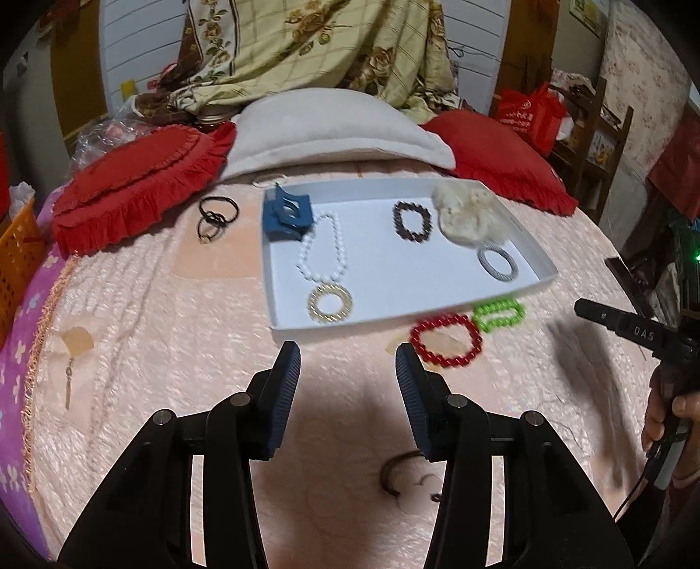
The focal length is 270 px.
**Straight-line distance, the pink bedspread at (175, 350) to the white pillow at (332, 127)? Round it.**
I get 38 cm.

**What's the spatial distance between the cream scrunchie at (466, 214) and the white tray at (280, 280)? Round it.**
They're about 25 cm apart.

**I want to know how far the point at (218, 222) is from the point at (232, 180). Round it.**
Roughly 11 cm in a straight line.

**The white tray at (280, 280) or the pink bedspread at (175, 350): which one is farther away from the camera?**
The more distant is the white tray.

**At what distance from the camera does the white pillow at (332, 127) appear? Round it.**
Somewhere near 37 cm.

